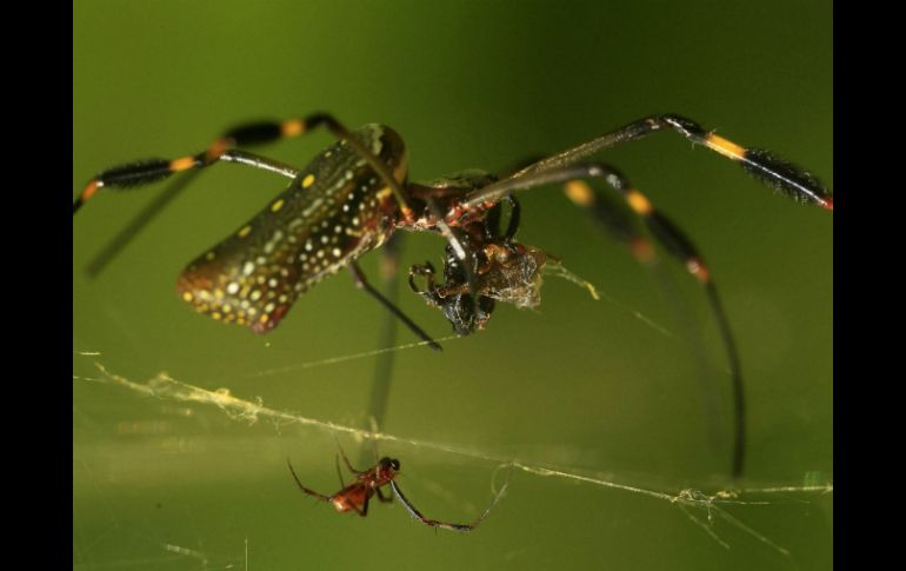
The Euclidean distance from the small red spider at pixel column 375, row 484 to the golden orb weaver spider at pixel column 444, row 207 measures 27 millimeters.
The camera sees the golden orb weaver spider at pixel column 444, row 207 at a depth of 105 millimeters.
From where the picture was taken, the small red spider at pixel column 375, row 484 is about 111 millimeters away.
